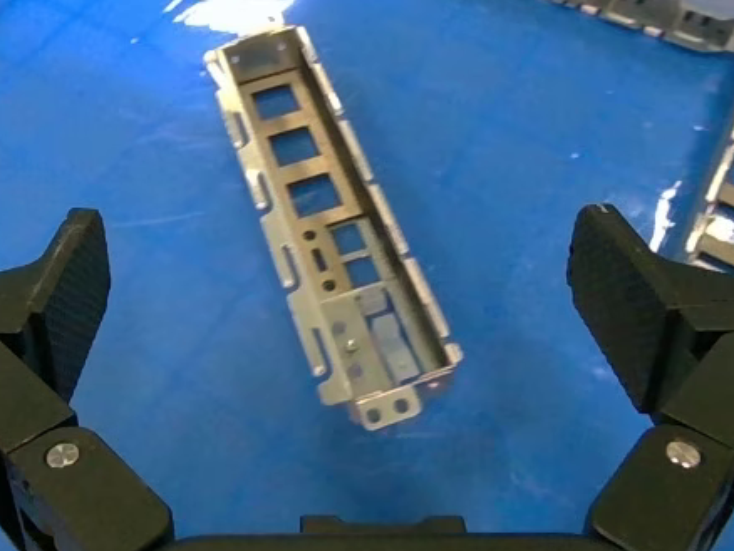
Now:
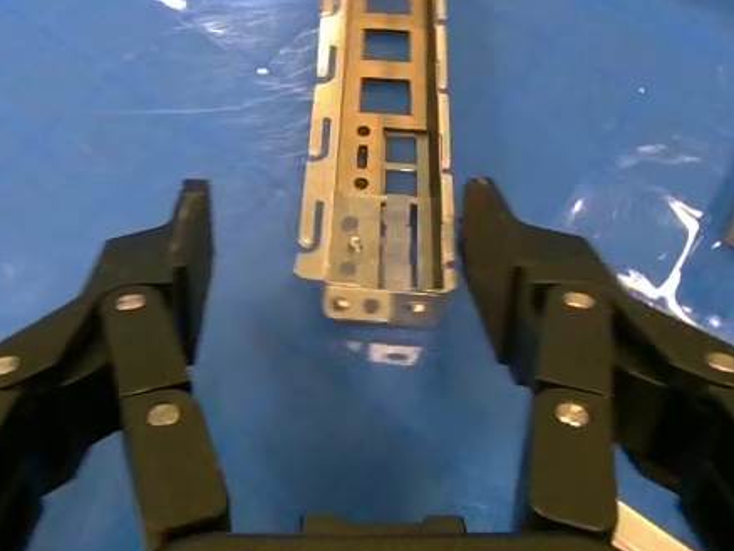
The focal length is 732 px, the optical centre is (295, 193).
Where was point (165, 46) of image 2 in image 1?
[132, 157]
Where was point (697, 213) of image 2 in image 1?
hidden
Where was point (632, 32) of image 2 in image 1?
[565, 96]
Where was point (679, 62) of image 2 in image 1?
[610, 122]
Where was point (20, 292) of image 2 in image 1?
hidden
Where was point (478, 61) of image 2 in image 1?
[423, 140]
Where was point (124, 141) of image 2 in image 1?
hidden
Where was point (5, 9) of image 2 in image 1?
out of view
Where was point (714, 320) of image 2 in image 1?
hidden
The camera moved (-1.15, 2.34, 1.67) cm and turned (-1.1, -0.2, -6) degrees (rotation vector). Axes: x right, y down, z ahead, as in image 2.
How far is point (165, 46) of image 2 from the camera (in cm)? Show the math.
Same point in image 1: (132, 157)
Lens distortion: small
Without the rotation = (132, 157) rotated by (1.1, 0.2, 6) degrees = (140, 126)
Disparity in y = 126 - 46 = 80 px
Pixels from centre = 126 - 193 = -67 px
Depth = (focal length * move down - pixels from centre * move ahead) / disparity = (732 * 2.34 - (-67) * 1.67) / 80 = (1712.88 - (-111.89)) / 80 = 1824.77 / 80 = 22.8 cm
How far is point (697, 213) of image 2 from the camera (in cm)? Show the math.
Same point in image 1: hidden, so can't triangulate
Depth by eye ~ 19.6 cm
